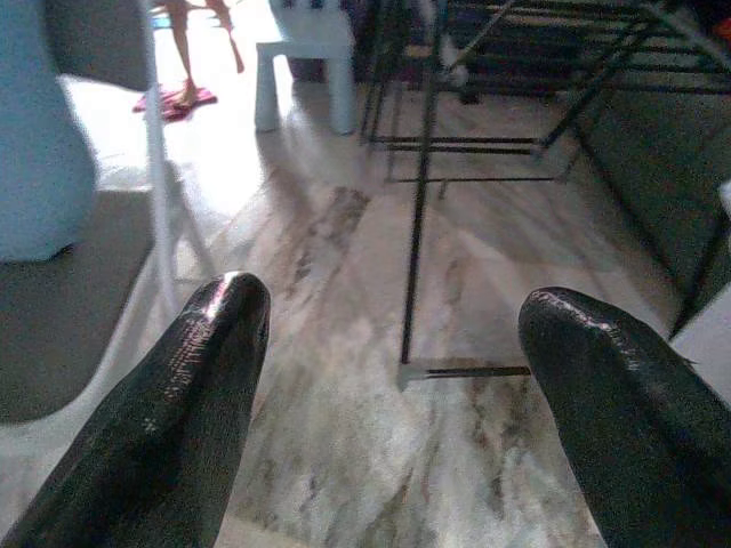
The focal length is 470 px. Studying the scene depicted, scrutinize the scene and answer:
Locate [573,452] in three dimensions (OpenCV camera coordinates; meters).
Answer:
(0.037, 0.032, 0.083)

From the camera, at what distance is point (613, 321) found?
0.255ft

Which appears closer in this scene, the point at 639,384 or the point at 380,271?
the point at 639,384

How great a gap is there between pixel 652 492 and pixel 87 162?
551 mm

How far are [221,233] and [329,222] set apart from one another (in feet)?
0.82

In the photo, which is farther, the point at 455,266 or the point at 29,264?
the point at 455,266

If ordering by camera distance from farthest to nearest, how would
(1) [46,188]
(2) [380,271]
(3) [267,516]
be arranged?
(2) [380,271] → (3) [267,516] → (1) [46,188]

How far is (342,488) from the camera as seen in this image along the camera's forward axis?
0.74 m

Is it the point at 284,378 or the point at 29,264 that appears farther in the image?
the point at 284,378

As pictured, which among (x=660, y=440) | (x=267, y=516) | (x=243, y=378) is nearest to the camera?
(x=660, y=440)

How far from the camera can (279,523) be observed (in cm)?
69.8

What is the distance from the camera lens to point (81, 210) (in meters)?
0.50

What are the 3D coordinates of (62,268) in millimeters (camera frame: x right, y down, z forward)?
(-336, -5, 509)

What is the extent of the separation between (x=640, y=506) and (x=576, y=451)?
1.7cm

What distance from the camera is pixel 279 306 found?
0.95 metres

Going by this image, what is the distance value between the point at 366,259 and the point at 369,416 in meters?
0.37

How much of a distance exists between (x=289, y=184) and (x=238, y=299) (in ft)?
3.77

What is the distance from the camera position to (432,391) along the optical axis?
0.86 metres

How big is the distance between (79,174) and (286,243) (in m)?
0.59

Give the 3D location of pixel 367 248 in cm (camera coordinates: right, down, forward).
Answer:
(-0.6, -5.9, 107.8)

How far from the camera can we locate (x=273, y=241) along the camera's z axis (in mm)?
1063

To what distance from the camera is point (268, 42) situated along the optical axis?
118.5 cm

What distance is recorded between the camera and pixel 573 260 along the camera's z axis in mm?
1115
